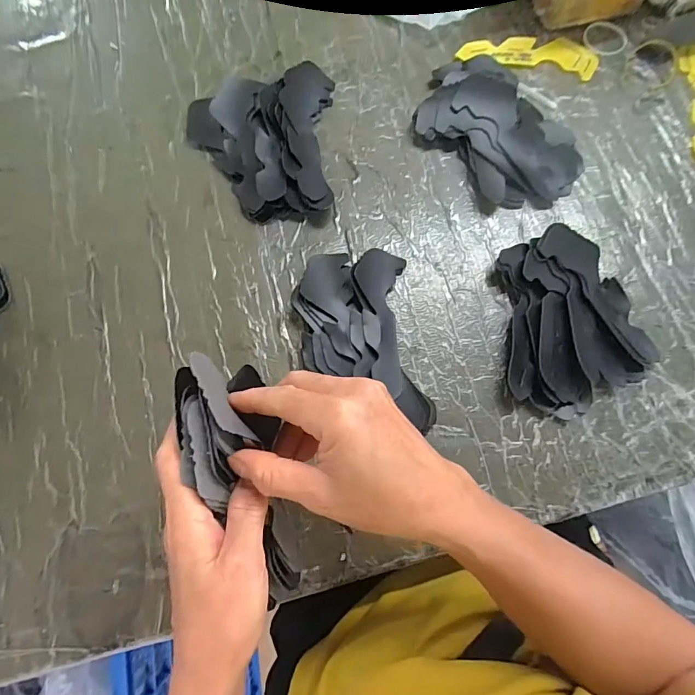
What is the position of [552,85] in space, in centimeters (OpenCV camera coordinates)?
(21.8, -27.9, 46.7)

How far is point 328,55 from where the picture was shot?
480 mm

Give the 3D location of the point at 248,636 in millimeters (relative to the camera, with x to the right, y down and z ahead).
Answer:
(-50, 146, 222)

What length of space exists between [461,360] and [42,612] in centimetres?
40.0

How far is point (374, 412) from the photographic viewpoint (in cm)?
23.0

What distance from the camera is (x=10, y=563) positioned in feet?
1.164

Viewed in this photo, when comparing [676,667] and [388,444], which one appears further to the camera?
[676,667]

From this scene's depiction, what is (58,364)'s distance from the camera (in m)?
0.399

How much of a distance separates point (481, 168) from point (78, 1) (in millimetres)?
490

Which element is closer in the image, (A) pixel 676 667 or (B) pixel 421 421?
(A) pixel 676 667

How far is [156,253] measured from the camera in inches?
16.78

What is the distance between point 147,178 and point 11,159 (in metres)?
0.146

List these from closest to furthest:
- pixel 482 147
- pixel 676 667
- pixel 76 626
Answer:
pixel 676 667
pixel 76 626
pixel 482 147

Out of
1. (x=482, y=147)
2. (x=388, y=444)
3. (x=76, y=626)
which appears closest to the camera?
(x=388, y=444)

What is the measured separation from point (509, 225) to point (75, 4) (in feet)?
1.776

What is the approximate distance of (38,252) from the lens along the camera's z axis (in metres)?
0.427

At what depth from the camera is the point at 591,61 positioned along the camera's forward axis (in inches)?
18.42

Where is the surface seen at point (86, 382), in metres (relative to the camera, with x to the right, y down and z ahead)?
(-0.234, 0.031, 0.394)

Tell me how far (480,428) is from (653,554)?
1.414ft

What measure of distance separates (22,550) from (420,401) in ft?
1.143

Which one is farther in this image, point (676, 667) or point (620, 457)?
point (620, 457)

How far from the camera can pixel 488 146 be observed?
1.422 ft

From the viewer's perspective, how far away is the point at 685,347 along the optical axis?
390 millimetres
